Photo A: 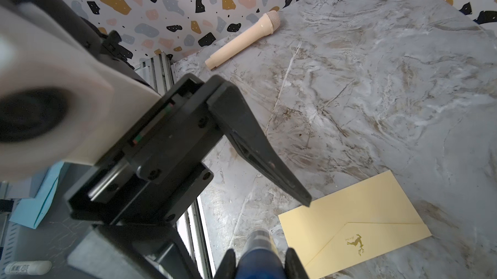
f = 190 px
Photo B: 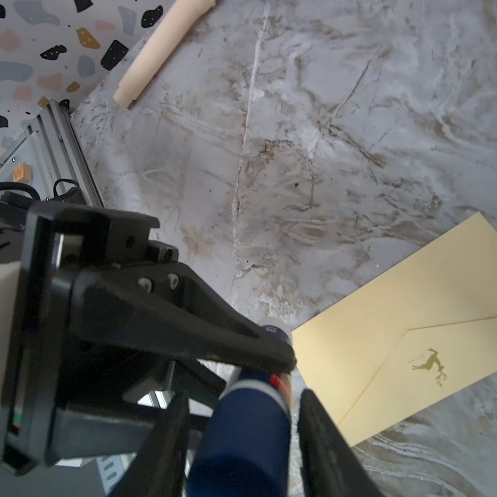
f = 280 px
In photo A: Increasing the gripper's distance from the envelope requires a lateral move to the left.
